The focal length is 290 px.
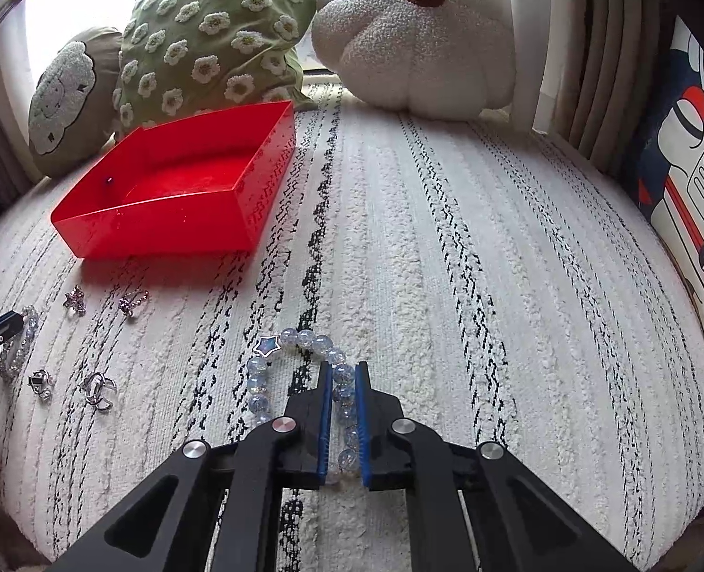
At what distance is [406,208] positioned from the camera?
0.217 meters

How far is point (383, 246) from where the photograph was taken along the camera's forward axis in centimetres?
19.1

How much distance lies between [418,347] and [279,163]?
18.5 centimetres

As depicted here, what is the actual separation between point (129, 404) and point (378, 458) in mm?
144

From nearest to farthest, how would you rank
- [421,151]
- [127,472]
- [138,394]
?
1. [127,472]
2. [138,394]
3. [421,151]

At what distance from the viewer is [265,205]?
0.202 metres

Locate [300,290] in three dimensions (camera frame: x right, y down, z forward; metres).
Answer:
(-0.030, 0.003, 0.168)

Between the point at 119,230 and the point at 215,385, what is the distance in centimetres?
13.9

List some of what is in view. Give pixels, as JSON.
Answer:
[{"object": "star-charm bracelet", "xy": [306, 342]}]

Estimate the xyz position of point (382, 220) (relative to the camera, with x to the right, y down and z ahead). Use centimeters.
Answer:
(2.3, -4.8, 20.8)

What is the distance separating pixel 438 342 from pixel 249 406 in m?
0.101

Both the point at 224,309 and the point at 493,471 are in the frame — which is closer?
the point at 493,471

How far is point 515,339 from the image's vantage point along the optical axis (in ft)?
0.484

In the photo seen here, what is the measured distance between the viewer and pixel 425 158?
273 millimetres

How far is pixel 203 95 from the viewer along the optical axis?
1.022 ft

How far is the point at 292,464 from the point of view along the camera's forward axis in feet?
0.203

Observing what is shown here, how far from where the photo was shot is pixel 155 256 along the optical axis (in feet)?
0.614

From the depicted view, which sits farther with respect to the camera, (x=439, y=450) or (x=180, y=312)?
(x=180, y=312)
